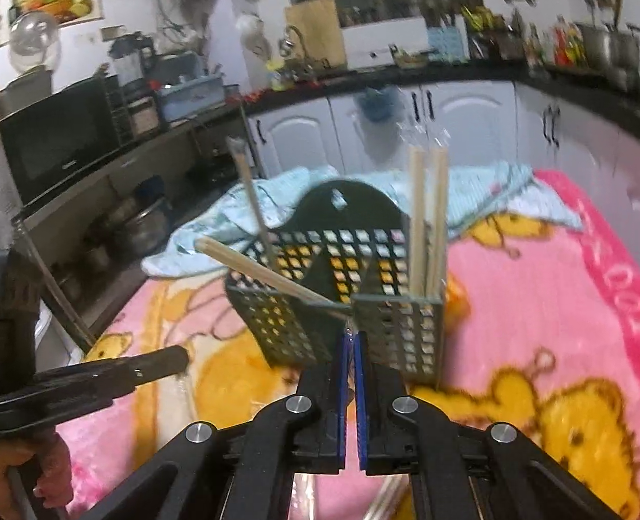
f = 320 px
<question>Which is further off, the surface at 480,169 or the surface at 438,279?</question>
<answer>The surface at 480,169</answer>
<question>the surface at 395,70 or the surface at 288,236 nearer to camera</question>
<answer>The surface at 288,236</answer>
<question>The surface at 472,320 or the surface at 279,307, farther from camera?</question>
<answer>The surface at 472,320</answer>
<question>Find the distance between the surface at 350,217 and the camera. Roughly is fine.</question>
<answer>0.26 meters</answer>
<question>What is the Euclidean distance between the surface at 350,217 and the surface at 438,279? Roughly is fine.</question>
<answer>0.09 meters</answer>
